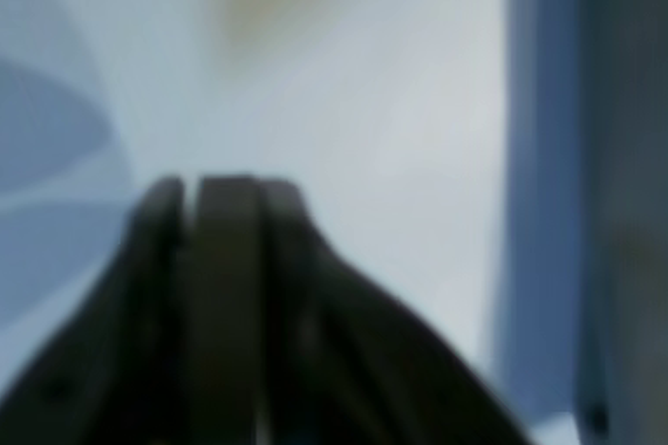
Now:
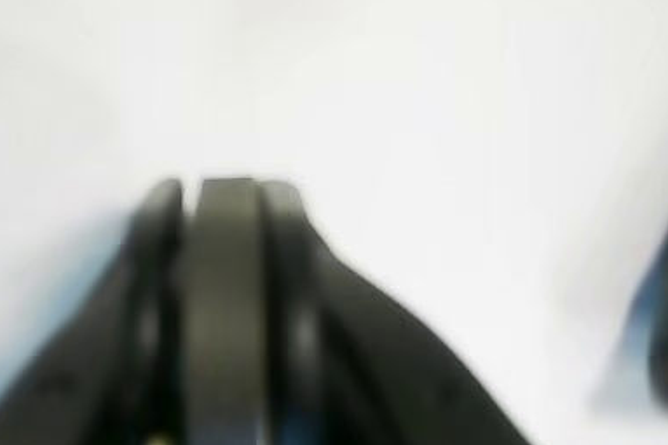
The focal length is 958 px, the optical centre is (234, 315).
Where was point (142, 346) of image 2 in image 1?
on the gripper
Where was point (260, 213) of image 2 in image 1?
on the gripper
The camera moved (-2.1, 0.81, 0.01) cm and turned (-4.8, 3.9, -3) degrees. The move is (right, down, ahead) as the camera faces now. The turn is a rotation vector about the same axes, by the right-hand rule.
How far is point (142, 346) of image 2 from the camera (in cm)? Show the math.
Same point in image 1: it moves with the camera, so can't triangulate
Depth ≈ 9.1 cm
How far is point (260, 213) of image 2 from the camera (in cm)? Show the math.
Same point in image 1: it moves with the camera, so can't triangulate
Depth ≈ 10.3 cm
